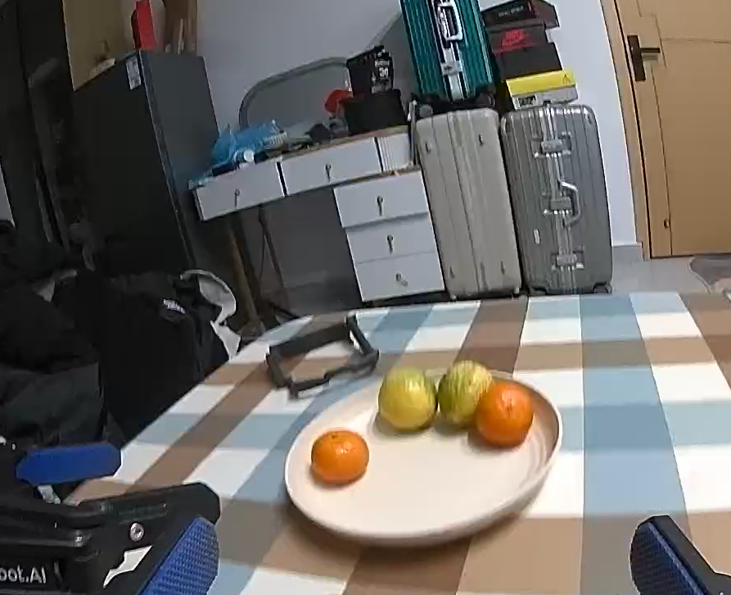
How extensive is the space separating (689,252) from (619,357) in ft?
6.946

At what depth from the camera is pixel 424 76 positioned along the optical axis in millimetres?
1761

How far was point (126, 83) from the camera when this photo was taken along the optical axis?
195.4cm

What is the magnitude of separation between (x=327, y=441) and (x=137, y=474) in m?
0.231

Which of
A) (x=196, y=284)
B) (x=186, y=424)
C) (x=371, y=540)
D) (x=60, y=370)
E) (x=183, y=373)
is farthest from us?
(x=196, y=284)

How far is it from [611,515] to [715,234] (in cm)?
236.6

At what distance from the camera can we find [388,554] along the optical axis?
0.886ft

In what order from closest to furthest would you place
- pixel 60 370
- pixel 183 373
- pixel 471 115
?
pixel 60 370
pixel 183 373
pixel 471 115

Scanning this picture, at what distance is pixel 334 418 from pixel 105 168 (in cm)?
224.4

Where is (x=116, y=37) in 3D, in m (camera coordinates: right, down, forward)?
(-1.439, -1.533, 2.344)

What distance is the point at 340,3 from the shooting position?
2.123 metres

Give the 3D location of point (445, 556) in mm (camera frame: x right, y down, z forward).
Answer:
(44, 147, 258)

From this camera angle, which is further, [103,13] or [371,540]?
[103,13]

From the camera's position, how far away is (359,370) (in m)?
0.514

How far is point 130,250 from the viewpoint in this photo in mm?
2235

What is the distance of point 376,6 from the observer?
6.855 ft

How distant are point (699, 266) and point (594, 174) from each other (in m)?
0.800

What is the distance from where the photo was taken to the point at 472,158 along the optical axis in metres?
1.746

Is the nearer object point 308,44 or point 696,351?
point 696,351

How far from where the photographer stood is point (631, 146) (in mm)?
1998

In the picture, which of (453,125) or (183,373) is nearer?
(183,373)

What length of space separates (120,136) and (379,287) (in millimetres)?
1399

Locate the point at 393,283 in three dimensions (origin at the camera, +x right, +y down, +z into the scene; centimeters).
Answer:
(11.0, -5.7, 200.6)
